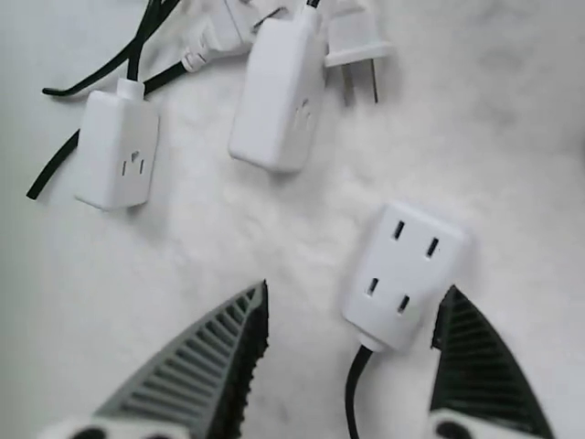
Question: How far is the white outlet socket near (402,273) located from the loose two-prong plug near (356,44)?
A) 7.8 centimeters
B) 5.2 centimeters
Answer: A

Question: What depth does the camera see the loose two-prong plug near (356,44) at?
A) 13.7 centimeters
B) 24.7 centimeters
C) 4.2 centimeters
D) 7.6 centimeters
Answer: A

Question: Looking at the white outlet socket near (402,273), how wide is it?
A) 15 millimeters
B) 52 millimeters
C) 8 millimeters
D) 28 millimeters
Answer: D

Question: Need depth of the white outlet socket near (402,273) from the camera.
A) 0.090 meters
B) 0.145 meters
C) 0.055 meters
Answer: B

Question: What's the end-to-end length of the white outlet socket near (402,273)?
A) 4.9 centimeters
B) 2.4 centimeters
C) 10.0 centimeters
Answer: A

